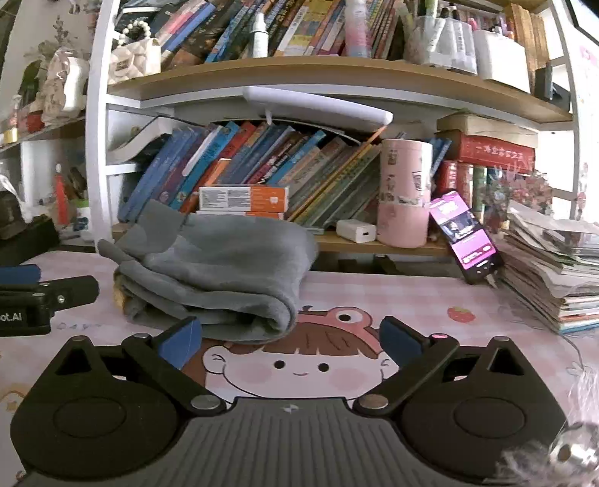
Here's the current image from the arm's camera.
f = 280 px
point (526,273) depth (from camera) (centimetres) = 30.8
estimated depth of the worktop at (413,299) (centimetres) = 34.7
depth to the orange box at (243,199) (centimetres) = 45.0
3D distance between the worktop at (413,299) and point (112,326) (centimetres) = 36.6
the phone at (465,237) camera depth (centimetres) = 41.4
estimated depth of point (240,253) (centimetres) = 29.5
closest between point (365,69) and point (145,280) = point (145,280)
